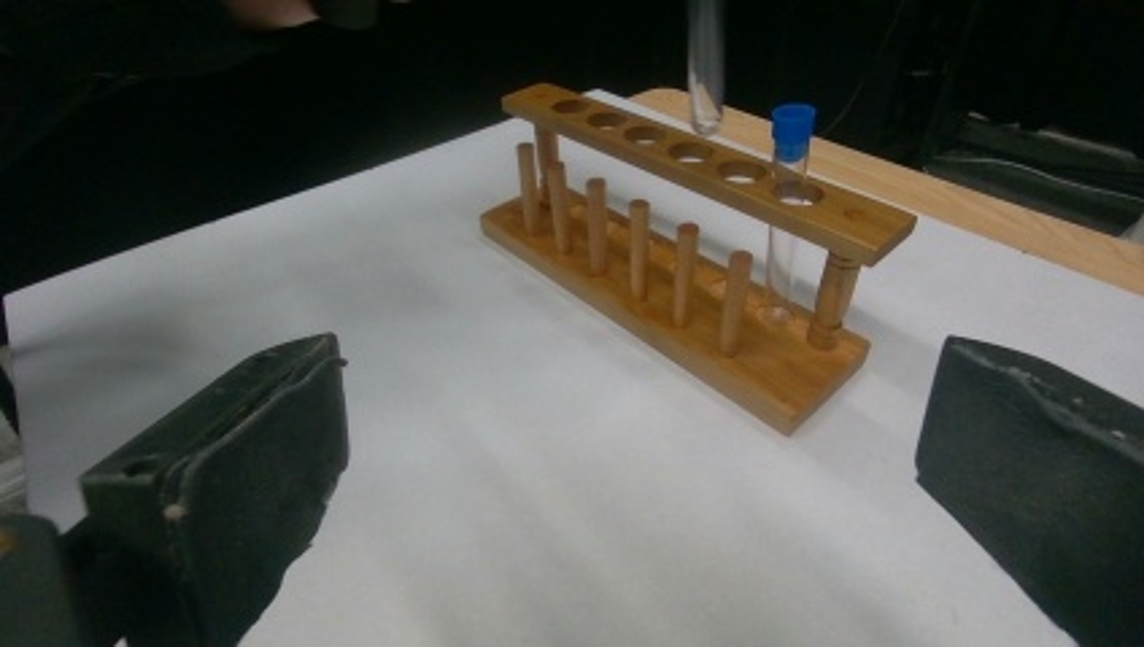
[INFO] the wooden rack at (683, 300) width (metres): 0.105
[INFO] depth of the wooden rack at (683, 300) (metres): 0.289
